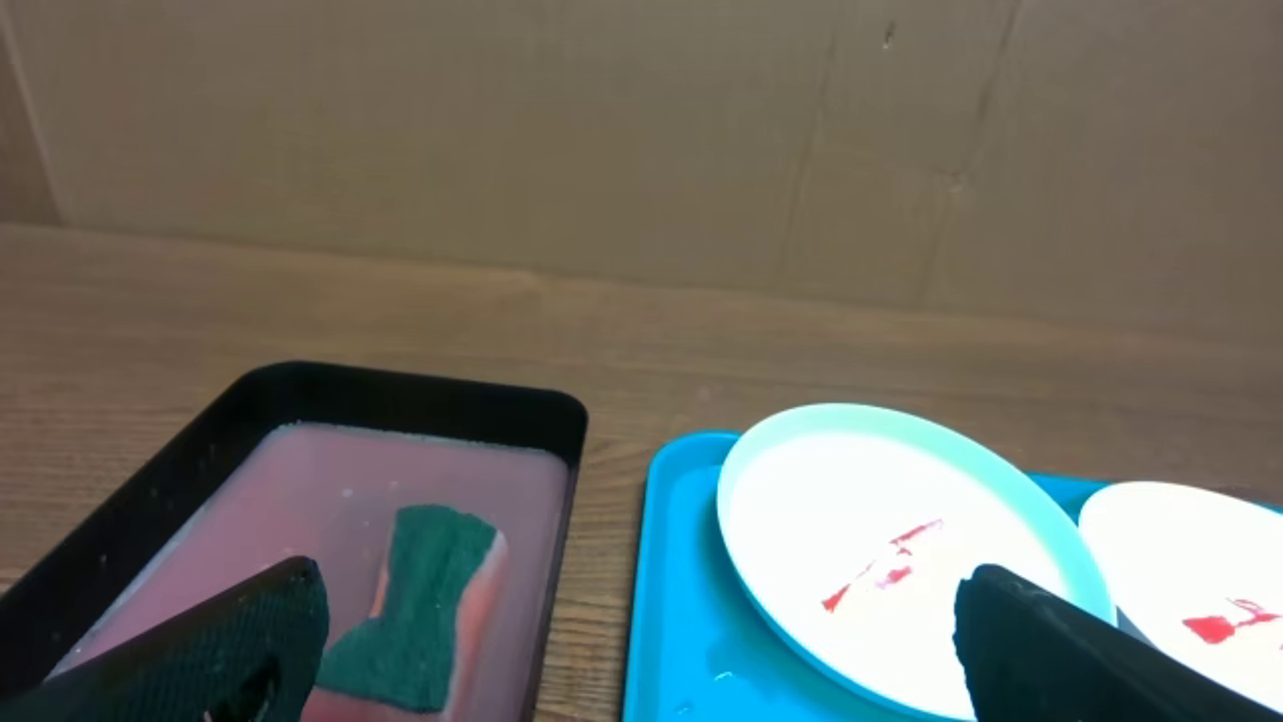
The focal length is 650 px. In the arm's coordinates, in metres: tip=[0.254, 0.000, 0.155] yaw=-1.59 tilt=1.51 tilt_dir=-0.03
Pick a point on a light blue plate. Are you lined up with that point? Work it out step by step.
Light blue plate: pixel (901, 542)
Where the gripper would land if lowered straight down: below the image
Error right in the image: about 0.154 m
Error up in the image: about 0.176 m
Image right, in the arm's axes = (cos(yaw), sin(yaw)) = (cos(-1.59), sin(-1.59)) = (-0.019, -1.000)
Image up, in the arm's axes = (-sin(yaw), cos(yaw)) = (1.000, -0.019)
Move = error right * image right + error up * image up = 0.154 * (-0.019, -1.000) + 0.176 * (1.000, -0.019) = (0.173, -0.157) m
Target = tip + move = (0.254, 0.000) + (0.173, -0.157) = (0.427, -0.157) m
Length of the move = sqrt(0.173^2 + (-0.157)^2) = 0.234 m
Lined up (within 0.02 m)? 0.234 >= 0.02, so no
